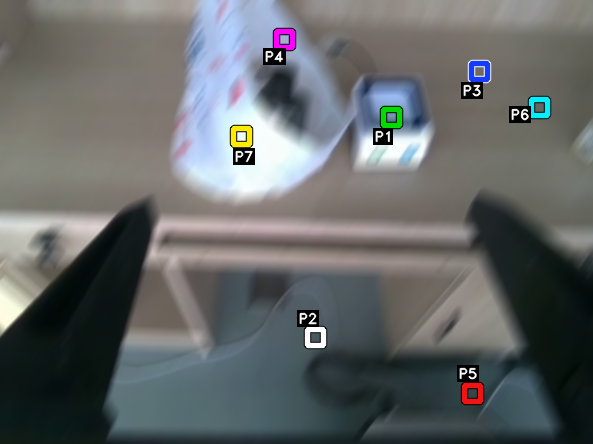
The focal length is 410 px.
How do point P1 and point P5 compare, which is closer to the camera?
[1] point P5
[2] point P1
2
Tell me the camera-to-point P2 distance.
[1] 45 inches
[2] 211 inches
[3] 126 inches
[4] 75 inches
1
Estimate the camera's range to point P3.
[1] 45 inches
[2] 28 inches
2
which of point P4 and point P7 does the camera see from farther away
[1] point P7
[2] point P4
2
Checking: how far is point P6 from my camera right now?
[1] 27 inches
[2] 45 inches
1
